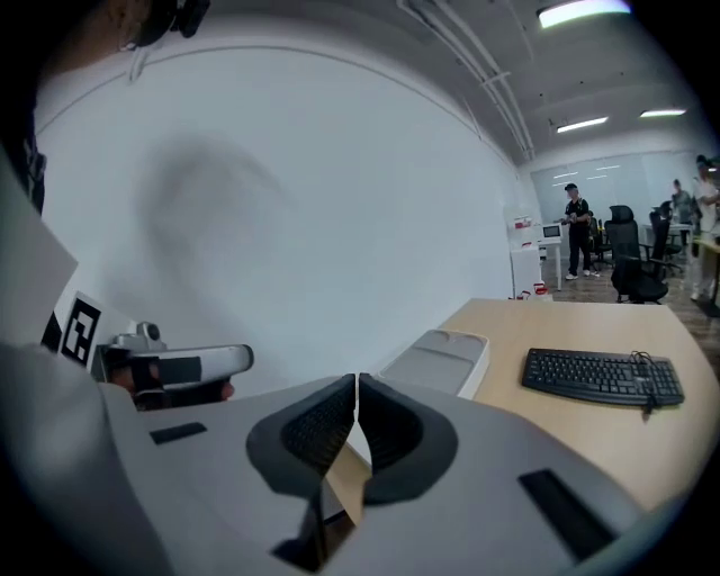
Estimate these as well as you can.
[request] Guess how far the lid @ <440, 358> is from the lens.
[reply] Approximately 38.4 cm.
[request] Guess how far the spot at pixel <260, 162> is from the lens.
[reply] Approximately 33.4 cm.
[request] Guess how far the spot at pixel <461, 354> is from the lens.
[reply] Approximately 36.4 cm.
